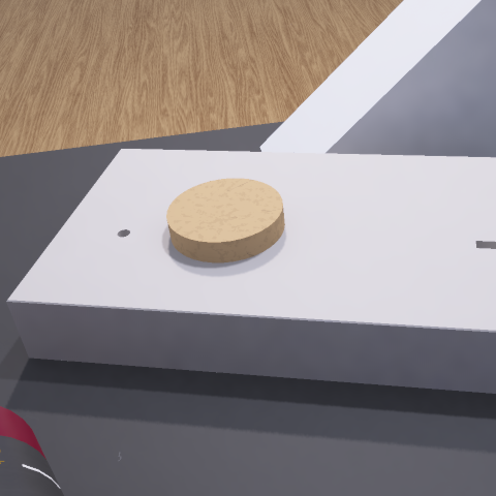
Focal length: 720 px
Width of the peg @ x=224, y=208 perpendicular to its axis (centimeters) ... 4.9
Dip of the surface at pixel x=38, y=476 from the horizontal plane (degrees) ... 61
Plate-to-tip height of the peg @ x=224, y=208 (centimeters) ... 1.0
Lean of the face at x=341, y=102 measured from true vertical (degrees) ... 50
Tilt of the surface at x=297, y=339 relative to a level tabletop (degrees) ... 90
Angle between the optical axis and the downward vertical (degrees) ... 54
